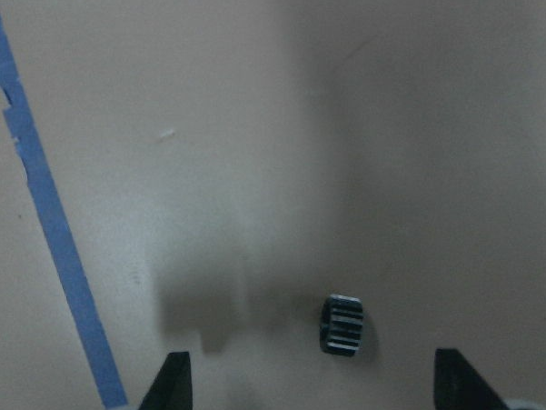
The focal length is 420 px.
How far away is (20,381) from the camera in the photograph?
169 millimetres

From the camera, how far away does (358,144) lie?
6.64 inches

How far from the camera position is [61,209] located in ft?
0.54

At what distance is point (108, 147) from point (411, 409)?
165 mm

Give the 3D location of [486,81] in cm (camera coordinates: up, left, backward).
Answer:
(5.0, -8.6, -16.9)

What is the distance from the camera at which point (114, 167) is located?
16.5 centimetres

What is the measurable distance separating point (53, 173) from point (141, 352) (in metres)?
0.08

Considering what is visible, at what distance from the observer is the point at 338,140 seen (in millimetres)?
168

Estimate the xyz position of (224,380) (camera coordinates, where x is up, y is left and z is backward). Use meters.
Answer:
(-0.072, 0.020, -0.173)

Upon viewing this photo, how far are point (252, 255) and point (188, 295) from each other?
30 mm

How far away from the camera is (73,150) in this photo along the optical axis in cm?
16.3

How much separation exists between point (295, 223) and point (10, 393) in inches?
5.26

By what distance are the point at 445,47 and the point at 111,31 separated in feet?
0.43

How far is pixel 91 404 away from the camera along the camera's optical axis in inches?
6.72

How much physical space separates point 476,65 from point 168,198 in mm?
134

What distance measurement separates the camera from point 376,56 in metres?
0.17

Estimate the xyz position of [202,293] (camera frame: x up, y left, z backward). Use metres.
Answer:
(-0.036, 0.029, -0.170)

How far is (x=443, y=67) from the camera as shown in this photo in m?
0.17
